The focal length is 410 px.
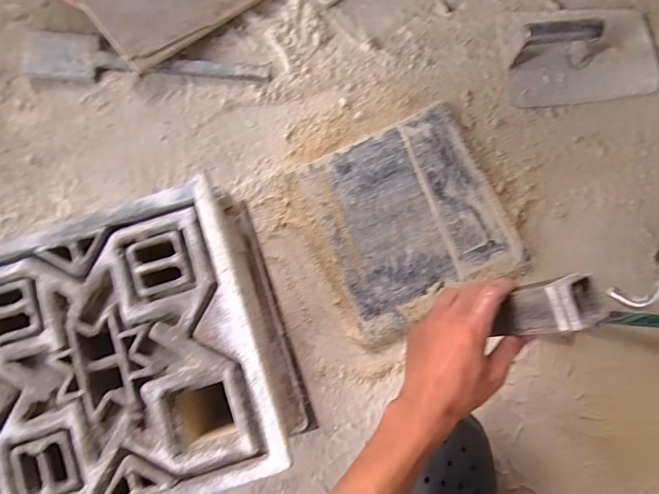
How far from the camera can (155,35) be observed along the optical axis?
0.574 meters

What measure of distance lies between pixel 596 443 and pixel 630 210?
0.326 m

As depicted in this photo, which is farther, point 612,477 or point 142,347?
point 612,477

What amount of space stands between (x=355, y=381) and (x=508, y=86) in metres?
0.465

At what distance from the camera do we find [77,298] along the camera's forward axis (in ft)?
1.045

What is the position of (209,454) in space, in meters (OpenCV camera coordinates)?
(-0.087, 0.151, 0.294)

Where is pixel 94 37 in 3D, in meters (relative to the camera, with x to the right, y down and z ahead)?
(-0.323, -0.287, 0.599)

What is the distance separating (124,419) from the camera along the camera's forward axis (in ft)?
0.989

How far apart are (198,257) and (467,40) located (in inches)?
20.49

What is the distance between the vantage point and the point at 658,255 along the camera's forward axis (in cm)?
54.9

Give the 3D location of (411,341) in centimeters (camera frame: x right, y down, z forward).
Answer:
(7.8, 9.0, 38.6)

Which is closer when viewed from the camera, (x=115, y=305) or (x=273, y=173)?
(x=115, y=305)

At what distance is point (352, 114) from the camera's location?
0.597 m

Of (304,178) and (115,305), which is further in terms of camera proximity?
(304,178)

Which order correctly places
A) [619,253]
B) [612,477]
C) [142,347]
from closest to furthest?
[142,347] → [612,477] → [619,253]

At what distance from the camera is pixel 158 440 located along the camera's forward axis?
0.976 feet

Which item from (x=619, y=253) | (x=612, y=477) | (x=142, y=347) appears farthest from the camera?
(x=619, y=253)

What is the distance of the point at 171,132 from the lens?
0.590 meters

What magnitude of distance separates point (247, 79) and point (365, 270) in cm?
31.7

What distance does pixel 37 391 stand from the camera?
1.025 feet

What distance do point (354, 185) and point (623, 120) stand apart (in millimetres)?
406

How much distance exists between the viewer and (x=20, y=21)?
61.1 centimetres

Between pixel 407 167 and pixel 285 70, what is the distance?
22.2cm
